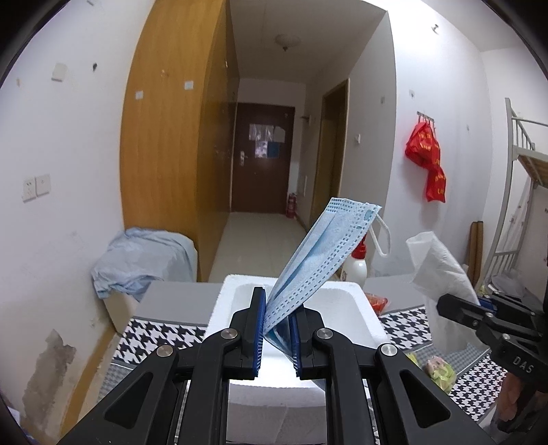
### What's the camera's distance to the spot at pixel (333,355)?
6.4 cm

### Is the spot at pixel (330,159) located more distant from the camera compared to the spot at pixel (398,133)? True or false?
True

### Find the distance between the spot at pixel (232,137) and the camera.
331.9 cm

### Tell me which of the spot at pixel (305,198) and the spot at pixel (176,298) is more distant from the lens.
The spot at pixel (305,198)

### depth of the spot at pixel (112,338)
94.4 cm

